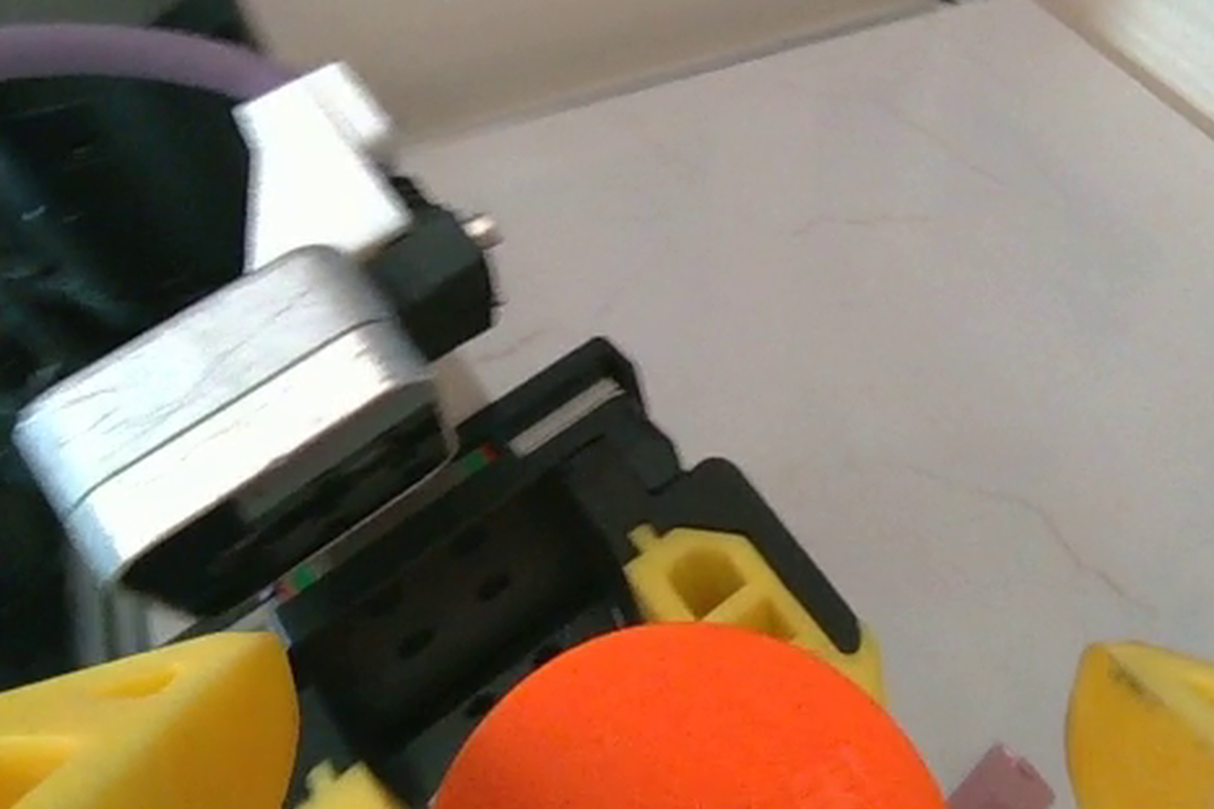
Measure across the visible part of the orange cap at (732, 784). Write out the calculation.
Physical size ≈ 4.3 cm
Edges: (443, 784), (934, 784)
Apparent size = 934 - 443 = 491 px
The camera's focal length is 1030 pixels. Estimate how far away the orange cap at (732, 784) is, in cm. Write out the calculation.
Distance from the camera = focal length * physical size / apparent size = 1030 * 4.3 / 491 = 9.0 cm
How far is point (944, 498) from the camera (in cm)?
50.7
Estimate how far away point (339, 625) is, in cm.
16.2
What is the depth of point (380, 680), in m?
0.172
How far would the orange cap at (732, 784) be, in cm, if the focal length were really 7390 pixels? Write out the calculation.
Distance from the camera = focal length * physical size / apparent size = 7390 * 4.3 / 491 = 64.7 cm
